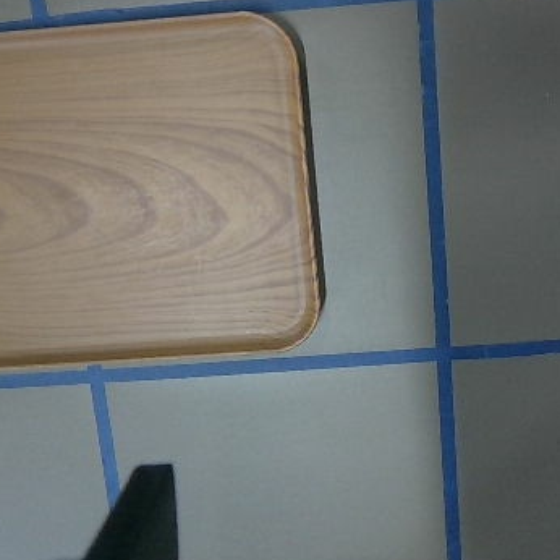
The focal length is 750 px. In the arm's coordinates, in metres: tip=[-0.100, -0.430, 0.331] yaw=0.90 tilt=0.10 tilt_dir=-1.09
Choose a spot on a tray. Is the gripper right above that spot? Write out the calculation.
Tray: at (83, 193)
Going straight down, the gripper lands at: (380, 199)
Gap right in the image ≈ -0.196 m
Gap up in the image ≈ 0.005 m
Image right, in the arm's axes = (cos(yaw), sin(yaw)) = (cos(0.90), sin(0.90)) = (0.622, 0.783)
Image up, in the arm's axes = (-sin(yaw), cos(yaw)) = (-0.783, 0.622)
Move = gap right × image right + gap up × image up = -0.196 × (0.622, 0.783) + 0.005 × (-0.783, 0.622) = (-0.126, -0.150) m
New position = tip + move = (-0.100, -0.430) + (-0.126, -0.150) = (-0.226, -0.580) m
Distance to move = √((-0.126)² + (-0.150)²) = 0.196 m
Lined up (within 0.02 m)? 0.196 ≥ 0.02, so no
